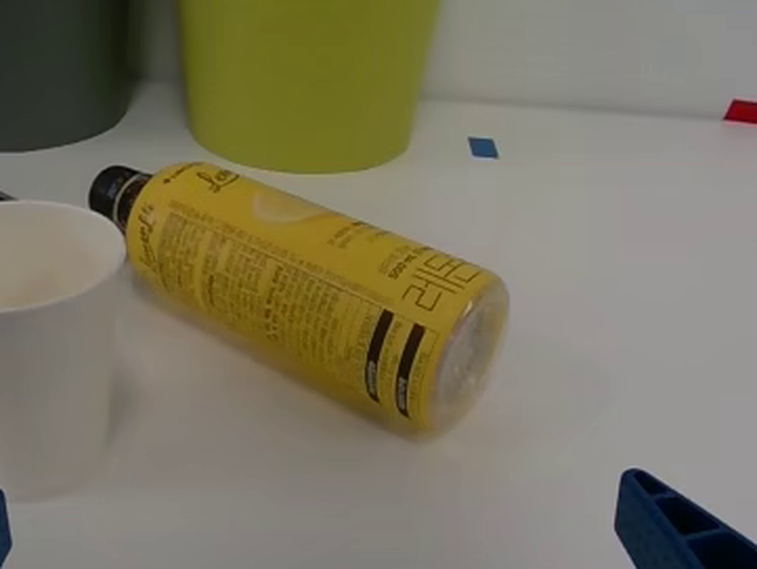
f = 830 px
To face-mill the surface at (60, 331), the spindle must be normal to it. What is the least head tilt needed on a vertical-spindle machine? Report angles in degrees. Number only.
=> 83
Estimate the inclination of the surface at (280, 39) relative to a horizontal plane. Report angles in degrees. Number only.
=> 86
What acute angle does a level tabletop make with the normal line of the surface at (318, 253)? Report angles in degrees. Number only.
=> 59
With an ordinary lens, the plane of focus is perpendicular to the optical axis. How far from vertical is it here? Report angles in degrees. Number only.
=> 31
